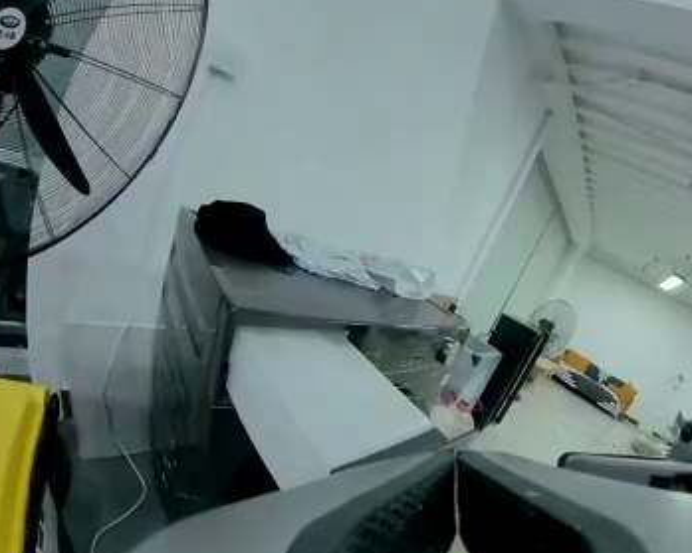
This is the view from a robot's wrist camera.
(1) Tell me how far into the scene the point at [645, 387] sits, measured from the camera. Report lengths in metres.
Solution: 2.96
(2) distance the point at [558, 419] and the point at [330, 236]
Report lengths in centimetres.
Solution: 335
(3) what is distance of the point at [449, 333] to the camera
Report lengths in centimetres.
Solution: 64
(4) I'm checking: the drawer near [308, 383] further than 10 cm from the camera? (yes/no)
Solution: Yes
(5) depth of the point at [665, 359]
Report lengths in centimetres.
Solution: 284
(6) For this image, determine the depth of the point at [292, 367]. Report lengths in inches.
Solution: 14
